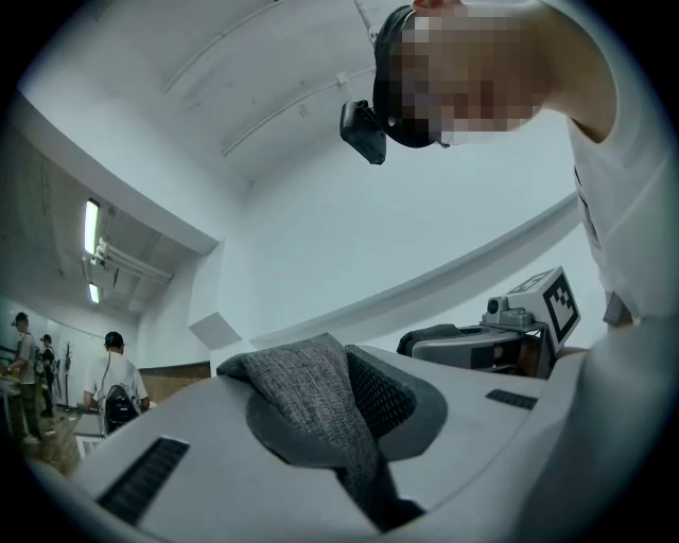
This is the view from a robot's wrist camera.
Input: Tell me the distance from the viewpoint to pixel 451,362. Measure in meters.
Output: 0.108 m
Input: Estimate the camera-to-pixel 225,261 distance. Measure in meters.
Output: 0.903 m
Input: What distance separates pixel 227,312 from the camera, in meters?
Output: 0.771 m
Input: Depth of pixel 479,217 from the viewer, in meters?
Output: 0.576 m
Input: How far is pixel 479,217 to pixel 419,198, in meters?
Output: 0.298 m
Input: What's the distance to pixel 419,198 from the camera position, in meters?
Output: 0.729 m
